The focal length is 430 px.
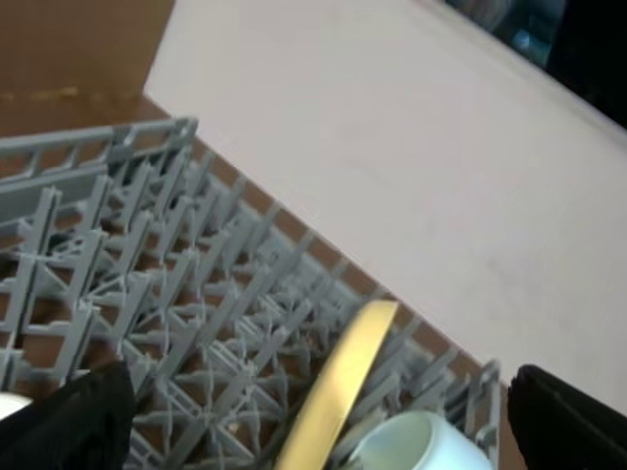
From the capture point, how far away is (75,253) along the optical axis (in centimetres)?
40.4

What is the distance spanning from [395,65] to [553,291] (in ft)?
1.268

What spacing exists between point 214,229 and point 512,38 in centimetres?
45.8

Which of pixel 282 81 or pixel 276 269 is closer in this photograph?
pixel 276 269

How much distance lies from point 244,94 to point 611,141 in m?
0.519

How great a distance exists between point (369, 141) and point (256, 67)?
0.212m

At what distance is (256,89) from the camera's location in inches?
26.39

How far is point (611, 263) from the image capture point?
0.550 metres

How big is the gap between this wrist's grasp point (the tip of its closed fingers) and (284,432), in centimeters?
31.3

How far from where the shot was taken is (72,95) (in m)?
0.629

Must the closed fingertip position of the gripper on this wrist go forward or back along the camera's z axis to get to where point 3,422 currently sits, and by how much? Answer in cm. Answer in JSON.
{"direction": "back", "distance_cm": 2.9}

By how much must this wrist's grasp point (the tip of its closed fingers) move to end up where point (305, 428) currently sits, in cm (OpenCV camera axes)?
(-0.6, 6.7, 12.5)

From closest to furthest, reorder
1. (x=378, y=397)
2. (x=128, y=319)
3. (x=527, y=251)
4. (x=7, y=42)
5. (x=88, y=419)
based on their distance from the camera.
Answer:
1. (x=88, y=419)
2. (x=128, y=319)
3. (x=378, y=397)
4. (x=7, y=42)
5. (x=527, y=251)

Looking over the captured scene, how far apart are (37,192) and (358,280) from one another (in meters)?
0.435

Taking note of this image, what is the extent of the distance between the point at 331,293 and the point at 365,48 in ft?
1.121

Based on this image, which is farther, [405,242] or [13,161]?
[405,242]

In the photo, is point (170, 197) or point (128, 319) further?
point (170, 197)

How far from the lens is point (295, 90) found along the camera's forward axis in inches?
25.44

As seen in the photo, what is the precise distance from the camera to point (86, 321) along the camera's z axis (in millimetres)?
283

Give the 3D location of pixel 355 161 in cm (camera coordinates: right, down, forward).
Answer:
(6.4, -11.1, 64.1)

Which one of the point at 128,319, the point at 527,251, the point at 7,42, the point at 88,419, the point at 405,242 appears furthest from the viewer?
the point at 405,242

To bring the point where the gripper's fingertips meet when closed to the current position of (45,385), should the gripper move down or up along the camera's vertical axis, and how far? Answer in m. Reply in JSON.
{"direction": "down", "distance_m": 0.075}

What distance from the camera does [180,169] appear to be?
0.562 metres

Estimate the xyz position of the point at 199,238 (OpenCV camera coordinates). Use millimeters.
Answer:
(-137, 4, 512)

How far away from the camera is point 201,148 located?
0.716 metres

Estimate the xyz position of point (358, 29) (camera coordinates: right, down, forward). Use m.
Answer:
(0.063, -0.286, 0.586)

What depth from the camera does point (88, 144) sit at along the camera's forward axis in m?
0.435
